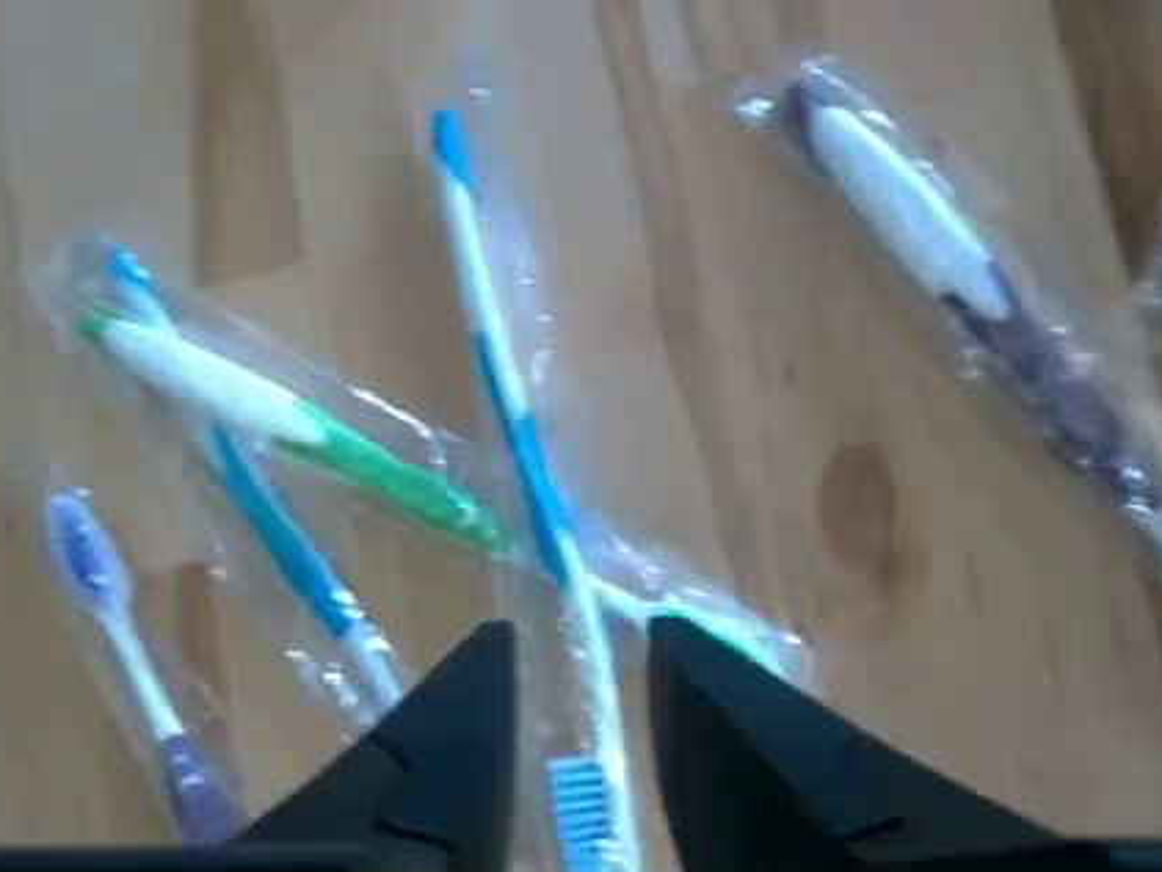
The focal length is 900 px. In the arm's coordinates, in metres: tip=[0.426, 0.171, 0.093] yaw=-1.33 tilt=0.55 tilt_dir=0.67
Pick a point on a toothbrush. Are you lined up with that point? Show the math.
Toothbrush: pixel (84, 550)
Spot straight below the gripper: (661, 632)
Error right in the image ~ -0.142 m
Error up in the image ~ 0.020 m
Image right, in the arm's axes = (cos(yaw), sin(yaw)) = (cos(-1.33), sin(-1.33)) = (0.238, -0.971)
Image up, in the arm's axes = (-sin(yaw), cos(yaw)) = (0.971, 0.238)
Move = error right * image right + error up * image up = -0.142 * (0.238, -0.971) + 0.020 * (0.971, 0.238) = (-0.014, 0.143) m
Target = tip + move = (0.426, 0.171) + (-0.014, 0.143) = (0.412, 0.314) m
Distance to move = sqrt((-0.014)**2 + 0.143**2) = 0.144 m
Lined up (within 0.02 m)? 0.144 >= 0.02, so no
